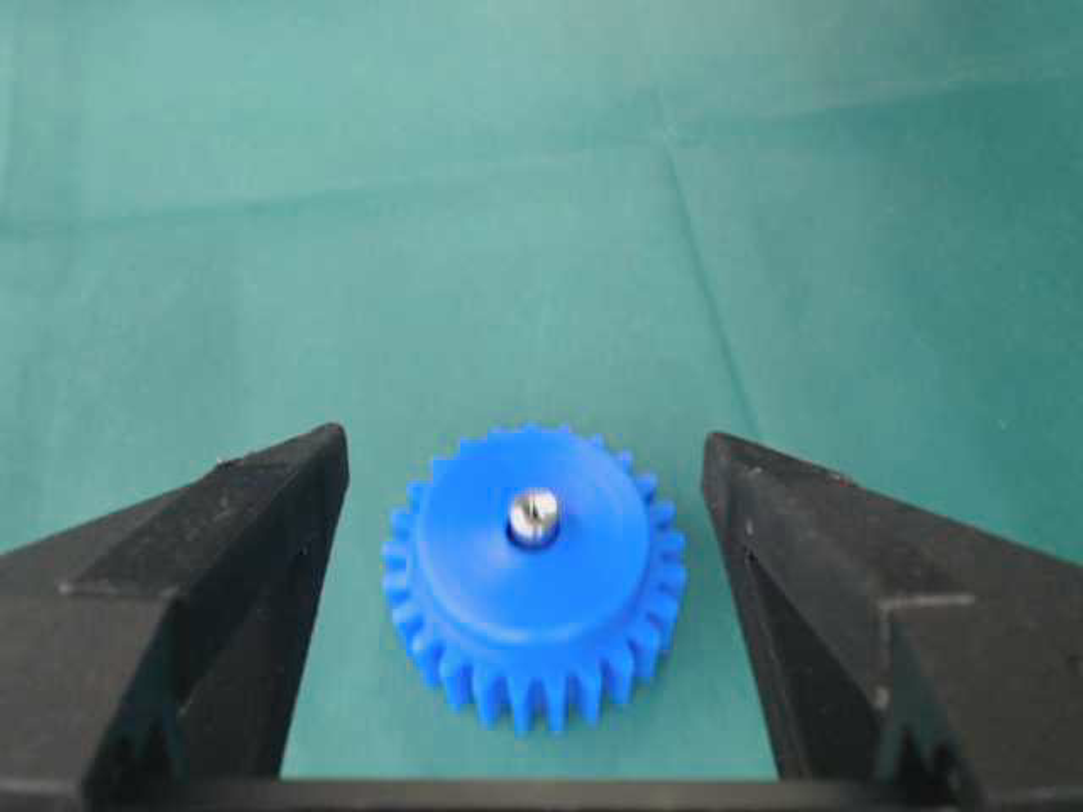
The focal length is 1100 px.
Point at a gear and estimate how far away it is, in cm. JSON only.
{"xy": [533, 592], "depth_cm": 26.4}
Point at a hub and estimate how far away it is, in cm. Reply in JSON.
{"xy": [533, 513], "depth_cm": 26.9}
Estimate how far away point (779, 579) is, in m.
0.131
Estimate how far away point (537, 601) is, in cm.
26.3
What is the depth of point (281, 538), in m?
0.124
